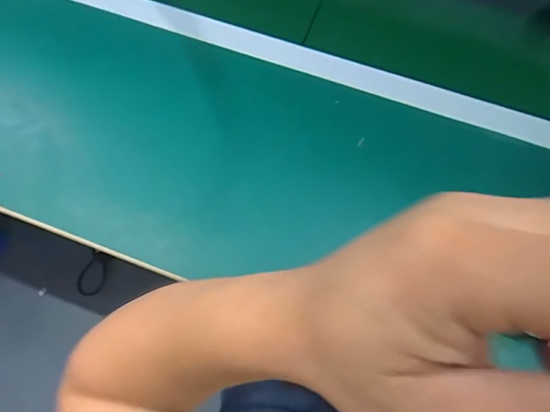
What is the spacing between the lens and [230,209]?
0.686 meters

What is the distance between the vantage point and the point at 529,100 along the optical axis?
2.296ft

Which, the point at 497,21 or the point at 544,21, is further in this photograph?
the point at 497,21

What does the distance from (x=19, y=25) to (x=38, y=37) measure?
0.028m

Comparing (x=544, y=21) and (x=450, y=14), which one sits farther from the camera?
(x=450, y=14)

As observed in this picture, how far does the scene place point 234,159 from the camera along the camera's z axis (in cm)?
64.8

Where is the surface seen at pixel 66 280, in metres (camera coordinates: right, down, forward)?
(-0.626, 0.228, 1.097)

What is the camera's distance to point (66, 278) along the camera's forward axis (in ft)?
3.586

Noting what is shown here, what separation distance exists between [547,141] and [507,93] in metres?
0.289

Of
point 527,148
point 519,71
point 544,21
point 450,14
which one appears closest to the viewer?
point 527,148

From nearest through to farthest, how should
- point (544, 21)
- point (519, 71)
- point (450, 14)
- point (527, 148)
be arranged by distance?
point (527, 148) < point (544, 21) < point (519, 71) < point (450, 14)

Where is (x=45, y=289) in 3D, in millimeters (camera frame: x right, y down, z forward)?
(-694, 256, 1098)

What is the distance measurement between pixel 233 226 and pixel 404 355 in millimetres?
601

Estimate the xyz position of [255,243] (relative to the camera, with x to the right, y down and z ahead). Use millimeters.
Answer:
(-39, 72, 694)

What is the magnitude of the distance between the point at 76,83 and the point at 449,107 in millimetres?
579

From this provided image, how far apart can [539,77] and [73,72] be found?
742 millimetres

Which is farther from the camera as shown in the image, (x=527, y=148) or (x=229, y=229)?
(x=229, y=229)

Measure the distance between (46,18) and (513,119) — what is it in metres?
0.684

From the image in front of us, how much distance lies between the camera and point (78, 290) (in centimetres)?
110.9

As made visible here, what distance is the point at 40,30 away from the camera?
59.8 centimetres

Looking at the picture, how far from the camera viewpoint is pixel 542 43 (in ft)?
1.970

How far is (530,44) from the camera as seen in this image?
0.621 meters

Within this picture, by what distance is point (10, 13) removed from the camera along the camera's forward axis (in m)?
0.579
